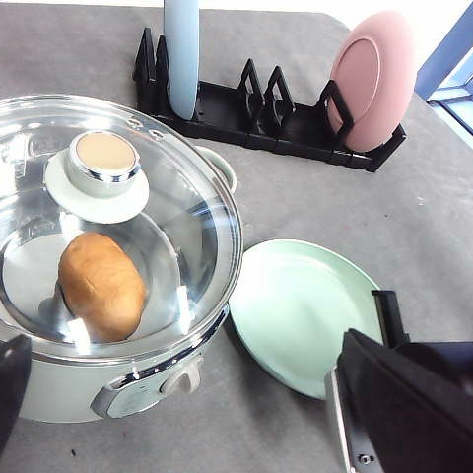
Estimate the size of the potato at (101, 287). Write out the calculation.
Physical size ≈ 8.3 cm
Opposite edges: (68, 246), (135, 328)
Size in pixels = √((135 − 68)² + (328 − 246)²) = 106 px
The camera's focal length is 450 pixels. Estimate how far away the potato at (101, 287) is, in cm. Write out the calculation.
Depth = focal length × physical size / size in pixels = 450 × 8.3 / 106 = 35.2 cm
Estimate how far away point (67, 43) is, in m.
0.689
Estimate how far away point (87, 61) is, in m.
0.677
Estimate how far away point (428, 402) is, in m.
0.086
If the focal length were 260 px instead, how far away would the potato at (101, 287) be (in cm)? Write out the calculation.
Depth = focal length × physical size / size in pixels = 260 × 8.3 / 106 = 20.4 cm
